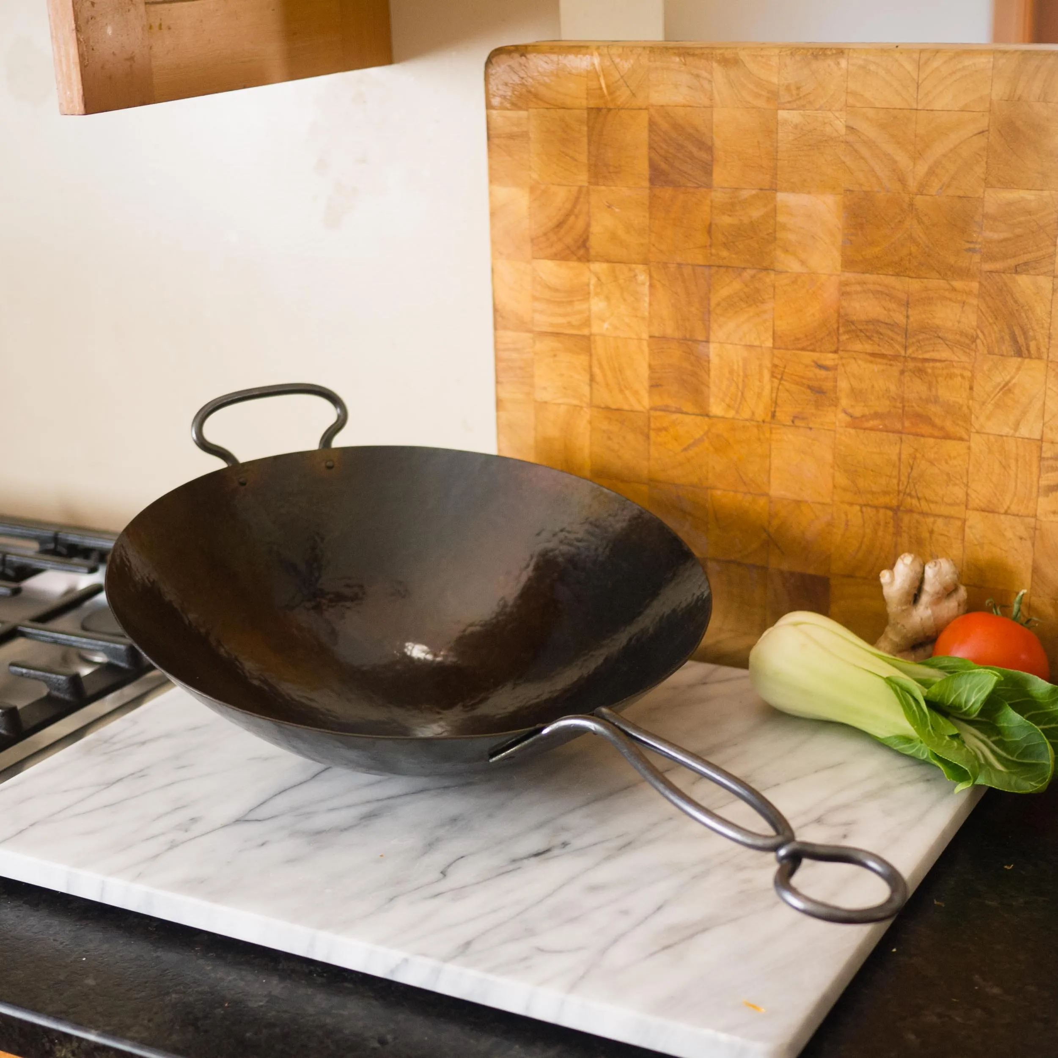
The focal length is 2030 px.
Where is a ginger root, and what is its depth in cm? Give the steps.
Location: (919, 604)
Edges: (902, 657), (935, 559)
Span in the image = √((935 - 902)² + (657 - 559)²) = 103 px
Actual span ≈ 6.4 cm
Depth = focal length · actual span / span in the image = 2030 · 6.4 / 103 = 126.1 cm
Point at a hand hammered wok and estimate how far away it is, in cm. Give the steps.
Location: (430, 618)
Edges: (131, 523), (899, 878)
Span in the image = √((899 - 131)² + (878 - 523)²) = 846 px
Actual span ≈ 53.1 cm
Depth = focal length · actual span / span in the image = 2030 · 53.1 / 846 = 127.4 cm
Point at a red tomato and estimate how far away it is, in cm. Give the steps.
Location: (993, 643)
Edges: (942, 632), (1046, 657)
Span in the image = √((1046 - 942)² + (657 - 632)²) = 107 px
Actual span ≈ 6.3 cm
Depth = focal length · actual span / span in the image = 2030 · 6.3 / 107 = 119.5 cm
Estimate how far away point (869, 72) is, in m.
1.208
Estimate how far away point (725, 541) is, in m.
1.337
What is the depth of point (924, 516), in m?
1.269
